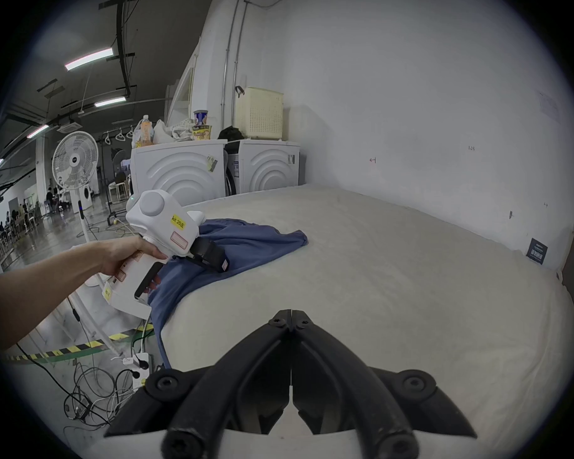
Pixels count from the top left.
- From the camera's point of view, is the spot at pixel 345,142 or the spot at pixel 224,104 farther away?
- the spot at pixel 224,104
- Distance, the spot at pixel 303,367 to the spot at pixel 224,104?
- 222.2 cm
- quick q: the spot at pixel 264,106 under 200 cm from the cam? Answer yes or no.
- yes
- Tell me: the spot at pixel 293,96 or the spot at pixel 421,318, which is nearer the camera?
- the spot at pixel 421,318
